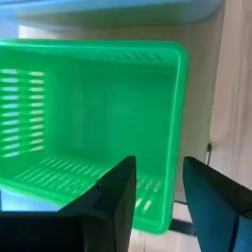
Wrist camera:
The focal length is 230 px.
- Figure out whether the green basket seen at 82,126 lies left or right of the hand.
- left
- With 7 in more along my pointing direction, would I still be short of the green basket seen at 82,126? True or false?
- false
